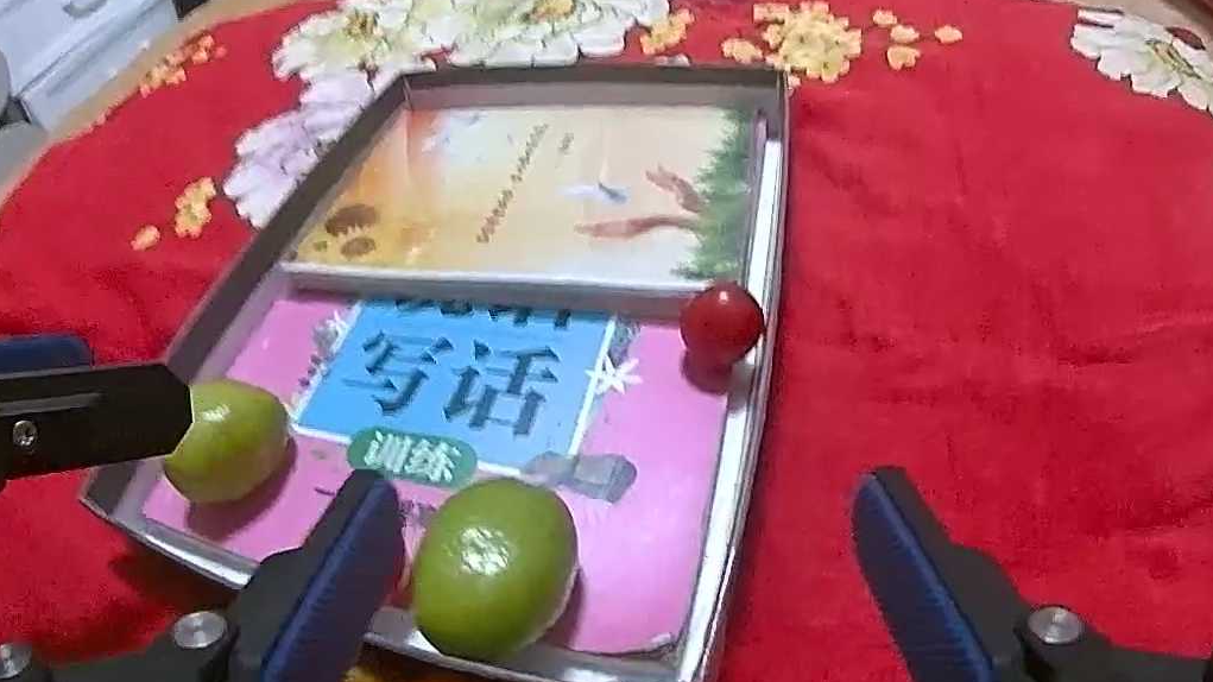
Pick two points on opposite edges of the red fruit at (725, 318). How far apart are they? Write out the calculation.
Actual size ~ 3.1 cm
Endpoints: (689, 355), (750, 294)
Size in pixels = sqrt((750 - 689)**2 + (355 - 294)**2) = 86 px
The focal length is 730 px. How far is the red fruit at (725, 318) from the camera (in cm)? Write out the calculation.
Distance = focal length * actual size / size in pixels = 730 * 3.1 / 86 = 26.3 cm
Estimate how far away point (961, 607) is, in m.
0.076
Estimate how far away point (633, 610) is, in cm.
19.8
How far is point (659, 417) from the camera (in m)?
0.248
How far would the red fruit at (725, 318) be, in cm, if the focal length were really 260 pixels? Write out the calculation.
Distance = focal length * actual size / size in pixels = 260 * 3.1 / 86 = 9.4 cm
